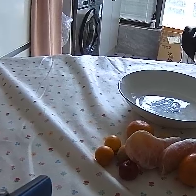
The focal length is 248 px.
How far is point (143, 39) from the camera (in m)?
2.882
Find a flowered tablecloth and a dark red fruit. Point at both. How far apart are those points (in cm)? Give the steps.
Flowered tablecloth: pixel (36, 129), depth ≈ 36.7 cm
Dark red fruit: pixel (129, 170), depth ≈ 30.5 cm
Gap in the image plane ≈ 15.2 cm
Depth gap = 36.7 - 30.5 = 6.2 cm
Straight-line distance = √(gap in the image plane² + depth gap²) = √(15.2² + 6.2²) = 16.4 cm
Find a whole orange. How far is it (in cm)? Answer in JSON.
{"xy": [193, 169], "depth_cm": 29.6}
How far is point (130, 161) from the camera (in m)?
0.309
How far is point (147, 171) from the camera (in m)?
0.326
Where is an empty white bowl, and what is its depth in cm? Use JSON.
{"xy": [137, 93], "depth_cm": 48.7}
